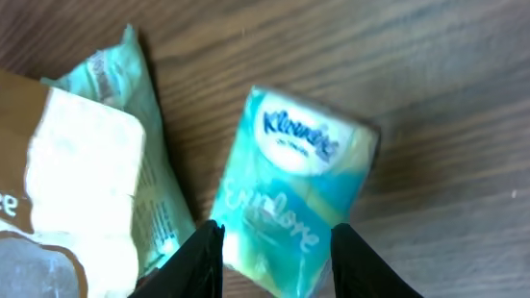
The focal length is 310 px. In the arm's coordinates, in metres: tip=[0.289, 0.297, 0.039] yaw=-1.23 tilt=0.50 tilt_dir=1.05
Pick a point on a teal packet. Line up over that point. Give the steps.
Teal packet: at (302, 152)
Spot straight below the gripper: (303, 217)
Error right in the picture ≈ -0.001 m
Error up in the picture ≈ 0.024 m
Picture right, in the arm's axes = (cos(yaw), sin(yaw)) = (cos(-1.23), sin(-1.23)) = (0.334, -0.942)
Picture up, in the arm's axes = (-sin(yaw), cos(yaw)) = (0.942, 0.334)
Move = error right × picture right + error up × picture up = -0.001 × (0.334, -0.942) + 0.024 × (0.942, 0.334) = (0.022, 0.009) m
New position = tip + move = (0.289, 0.297) + (0.022, 0.009) = (0.311, 0.306) m
Length of the move = √(0.022² + 0.009²) = 0.024 m
Lined up already (within 0.02 m)? 0.024 ≥ 0.02, so no
